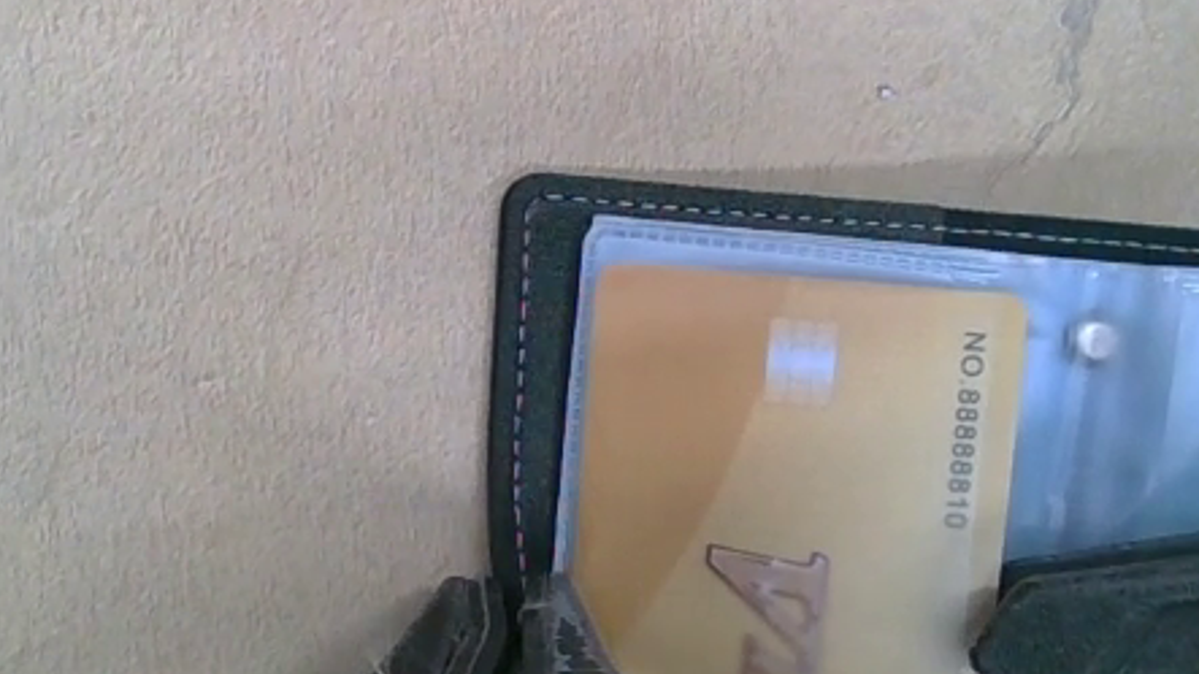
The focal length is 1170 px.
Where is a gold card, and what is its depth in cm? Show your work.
Position in the image: (799, 410)
Opposite edges: (574, 533), (997, 571)
Apparent size = √((997 − 574)² + (571 − 533)²) = 425 px
Real size ≈ 5.8 cm
Depth = focal length × real size ÷ apparent size = 1170 × 5.8 ÷ 425 = 16.0 cm
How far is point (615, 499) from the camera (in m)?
0.152
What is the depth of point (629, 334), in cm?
14.9
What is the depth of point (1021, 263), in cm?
15.4
